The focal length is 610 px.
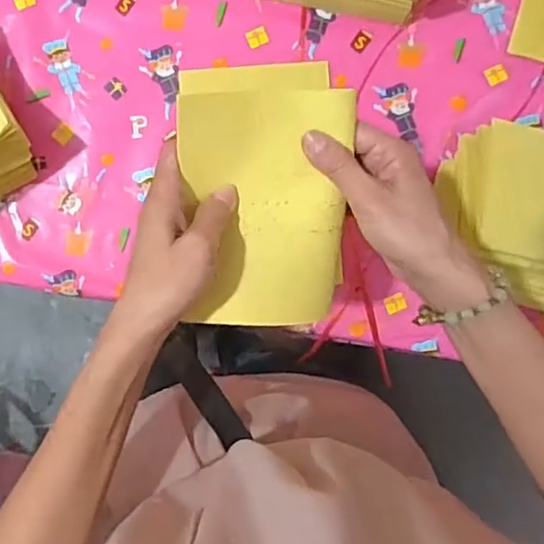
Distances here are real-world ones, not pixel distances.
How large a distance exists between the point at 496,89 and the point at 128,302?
48.1 centimetres

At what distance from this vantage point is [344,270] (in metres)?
0.660

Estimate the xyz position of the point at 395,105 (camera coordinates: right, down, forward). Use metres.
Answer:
(0.124, -0.177, 0.650)

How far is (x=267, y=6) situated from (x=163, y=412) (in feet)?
1.375

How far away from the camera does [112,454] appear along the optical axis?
0.378 m

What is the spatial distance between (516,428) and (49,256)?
0.441 meters

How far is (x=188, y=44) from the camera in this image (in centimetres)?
61.2

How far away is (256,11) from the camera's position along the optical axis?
0.619m

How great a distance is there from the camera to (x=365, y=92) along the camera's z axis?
0.649 m

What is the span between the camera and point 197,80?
61.6 cm

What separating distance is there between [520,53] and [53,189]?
50.4 centimetres

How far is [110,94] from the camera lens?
1.990 ft

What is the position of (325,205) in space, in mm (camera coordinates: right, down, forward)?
(32, -45, 407)

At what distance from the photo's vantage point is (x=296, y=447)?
1.119ft

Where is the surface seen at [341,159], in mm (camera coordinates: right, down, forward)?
(42, -73, 392)

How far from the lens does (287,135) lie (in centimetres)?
39.9
